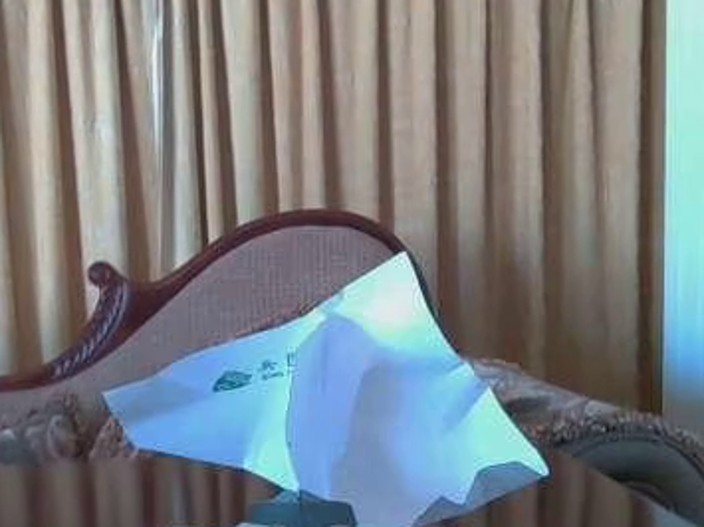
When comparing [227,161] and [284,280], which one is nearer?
[284,280]

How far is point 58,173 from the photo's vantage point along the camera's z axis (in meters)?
2.291

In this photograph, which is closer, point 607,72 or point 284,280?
point 284,280

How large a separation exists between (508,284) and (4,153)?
164.7 cm

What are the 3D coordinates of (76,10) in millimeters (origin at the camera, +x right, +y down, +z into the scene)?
(-820, -752, 2297)

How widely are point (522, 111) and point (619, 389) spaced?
97.7 cm

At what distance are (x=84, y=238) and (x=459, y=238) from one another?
119.4cm

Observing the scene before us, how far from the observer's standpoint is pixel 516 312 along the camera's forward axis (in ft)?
8.635

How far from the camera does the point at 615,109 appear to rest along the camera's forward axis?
2.697 m

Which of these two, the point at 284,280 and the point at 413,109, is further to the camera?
the point at 413,109

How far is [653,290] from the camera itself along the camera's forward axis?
268.6cm

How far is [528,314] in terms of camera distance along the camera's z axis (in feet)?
8.593

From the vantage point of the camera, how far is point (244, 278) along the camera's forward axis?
1.854 meters

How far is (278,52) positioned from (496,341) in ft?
3.826

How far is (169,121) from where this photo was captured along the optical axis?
92.90 inches

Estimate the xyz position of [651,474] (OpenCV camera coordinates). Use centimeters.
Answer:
(42.7, 30.5, 114.4)

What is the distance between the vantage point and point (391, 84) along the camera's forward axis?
8.381 feet

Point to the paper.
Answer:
(330, 411)
